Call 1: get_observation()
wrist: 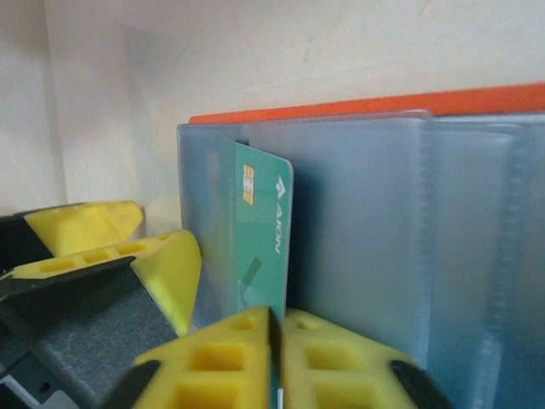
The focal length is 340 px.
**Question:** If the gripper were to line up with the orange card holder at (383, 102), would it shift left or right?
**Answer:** right

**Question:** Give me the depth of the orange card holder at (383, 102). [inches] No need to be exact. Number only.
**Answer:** 3

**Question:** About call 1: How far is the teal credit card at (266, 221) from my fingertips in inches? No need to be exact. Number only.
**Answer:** 1

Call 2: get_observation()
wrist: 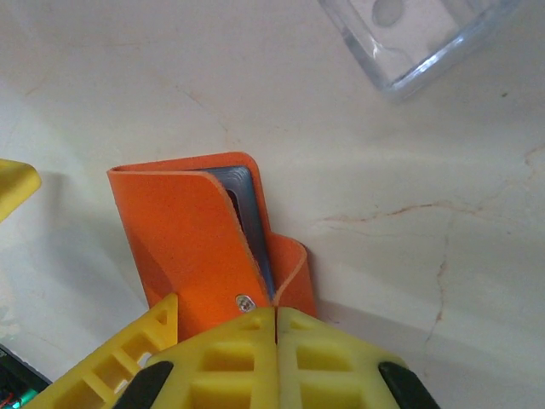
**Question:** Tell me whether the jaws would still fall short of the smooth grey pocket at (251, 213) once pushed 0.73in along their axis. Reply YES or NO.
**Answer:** YES

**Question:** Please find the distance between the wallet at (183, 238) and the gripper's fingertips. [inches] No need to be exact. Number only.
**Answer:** 2

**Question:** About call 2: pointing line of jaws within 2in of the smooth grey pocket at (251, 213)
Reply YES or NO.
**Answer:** YES

